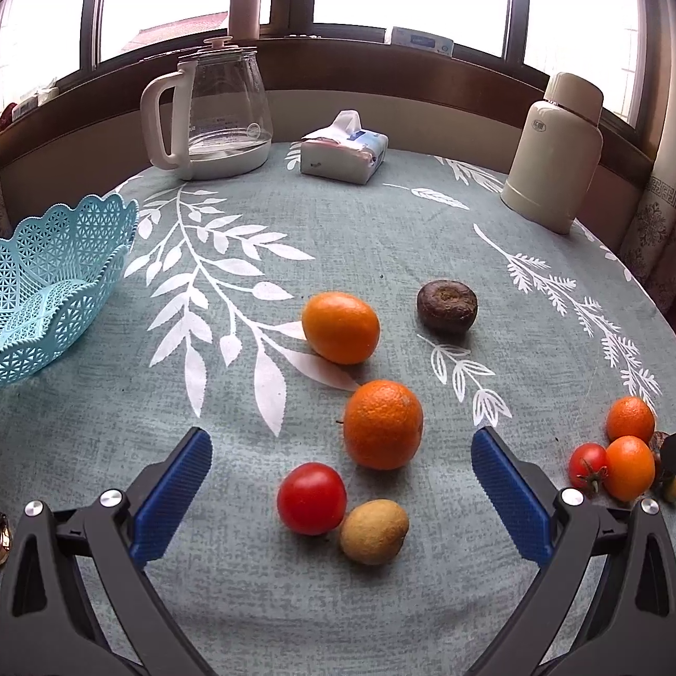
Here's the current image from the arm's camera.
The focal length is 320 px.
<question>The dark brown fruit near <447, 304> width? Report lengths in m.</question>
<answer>0.041</answer>
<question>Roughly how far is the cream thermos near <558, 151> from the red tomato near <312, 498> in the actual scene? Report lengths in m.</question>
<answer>0.474</answer>
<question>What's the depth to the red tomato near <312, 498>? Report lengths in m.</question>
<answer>0.107</answer>
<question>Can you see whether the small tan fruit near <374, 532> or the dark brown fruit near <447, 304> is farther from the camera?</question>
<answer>dark brown fruit</answer>
